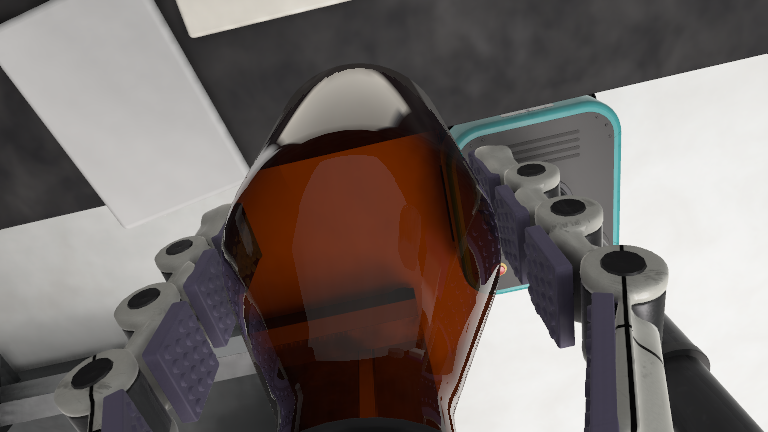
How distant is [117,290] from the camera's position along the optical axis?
1.636 metres

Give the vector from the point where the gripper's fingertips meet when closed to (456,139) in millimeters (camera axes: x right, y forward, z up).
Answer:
(197, 1068, 203)

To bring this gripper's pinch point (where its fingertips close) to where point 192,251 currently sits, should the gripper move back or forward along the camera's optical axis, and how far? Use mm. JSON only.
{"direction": "back", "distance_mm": 18}

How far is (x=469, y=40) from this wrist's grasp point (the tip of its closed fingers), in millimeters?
363

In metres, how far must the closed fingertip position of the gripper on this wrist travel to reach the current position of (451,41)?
0.358

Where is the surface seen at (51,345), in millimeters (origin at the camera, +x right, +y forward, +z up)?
(-1238, 1730, -482)

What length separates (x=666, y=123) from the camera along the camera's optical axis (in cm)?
147.1

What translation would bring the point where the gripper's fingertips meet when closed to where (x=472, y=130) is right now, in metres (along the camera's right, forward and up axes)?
(0.236, 1.052, 0.224)

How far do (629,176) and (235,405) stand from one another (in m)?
1.628

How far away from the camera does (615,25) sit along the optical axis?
45.6 cm

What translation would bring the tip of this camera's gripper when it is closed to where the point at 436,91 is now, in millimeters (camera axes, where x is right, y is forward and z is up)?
(61, 326, 130)

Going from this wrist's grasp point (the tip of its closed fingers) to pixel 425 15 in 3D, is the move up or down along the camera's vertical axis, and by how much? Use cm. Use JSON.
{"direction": "up", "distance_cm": 19.4}

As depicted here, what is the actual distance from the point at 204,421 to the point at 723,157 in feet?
6.798

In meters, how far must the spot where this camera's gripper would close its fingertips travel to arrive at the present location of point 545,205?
0.060

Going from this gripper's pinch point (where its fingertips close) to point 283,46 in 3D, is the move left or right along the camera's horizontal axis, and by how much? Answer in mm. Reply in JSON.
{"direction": "left", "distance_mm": 89}

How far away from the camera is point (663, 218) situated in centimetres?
163.3

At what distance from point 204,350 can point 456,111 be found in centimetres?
41.6

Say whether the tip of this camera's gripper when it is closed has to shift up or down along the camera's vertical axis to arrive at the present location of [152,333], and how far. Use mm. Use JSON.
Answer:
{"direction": "down", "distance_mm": 24}

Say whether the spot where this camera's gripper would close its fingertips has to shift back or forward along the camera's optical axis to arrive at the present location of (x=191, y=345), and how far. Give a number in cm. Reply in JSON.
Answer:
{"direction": "back", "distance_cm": 4.0}

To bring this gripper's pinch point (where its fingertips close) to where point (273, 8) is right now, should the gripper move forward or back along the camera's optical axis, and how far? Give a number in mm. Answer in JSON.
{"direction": "forward", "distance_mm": 275}
